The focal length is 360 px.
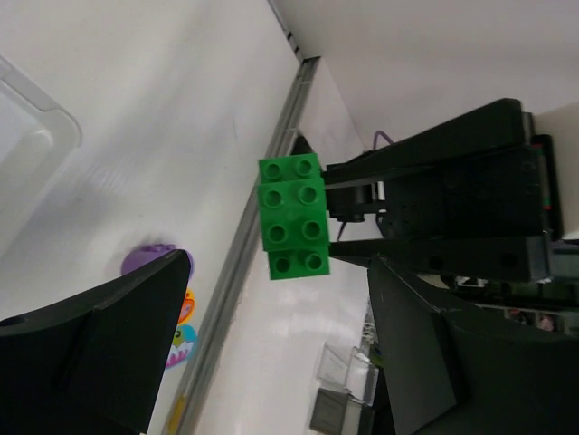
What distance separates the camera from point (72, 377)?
73 millimetres

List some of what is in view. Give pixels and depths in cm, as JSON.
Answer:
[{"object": "metal rail", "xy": [243, 246], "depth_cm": 49.3}]

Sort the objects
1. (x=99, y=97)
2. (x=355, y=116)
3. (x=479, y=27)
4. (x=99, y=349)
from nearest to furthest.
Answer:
(x=99, y=349) → (x=99, y=97) → (x=479, y=27) → (x=355, y=116)

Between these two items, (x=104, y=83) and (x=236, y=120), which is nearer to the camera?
(x=104, y=83)

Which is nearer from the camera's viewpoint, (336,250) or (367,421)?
(336,250)

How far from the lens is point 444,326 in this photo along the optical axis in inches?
3.00

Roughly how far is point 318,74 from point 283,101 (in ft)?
0.460

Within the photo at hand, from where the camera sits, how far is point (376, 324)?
13.5 centimetres

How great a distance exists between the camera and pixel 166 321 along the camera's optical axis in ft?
0.410

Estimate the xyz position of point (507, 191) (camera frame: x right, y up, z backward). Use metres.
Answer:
(0.102, 0.014, -0.166)

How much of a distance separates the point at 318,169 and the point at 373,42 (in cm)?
55.8

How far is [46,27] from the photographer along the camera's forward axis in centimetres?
27.8

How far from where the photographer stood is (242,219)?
0.489 metres

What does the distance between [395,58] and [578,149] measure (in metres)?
0.573

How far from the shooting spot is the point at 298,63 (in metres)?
0.647

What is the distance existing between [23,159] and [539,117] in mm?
329

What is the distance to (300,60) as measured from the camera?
25.88 inches

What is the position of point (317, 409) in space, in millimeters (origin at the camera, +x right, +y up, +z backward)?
(54, -358, -672)
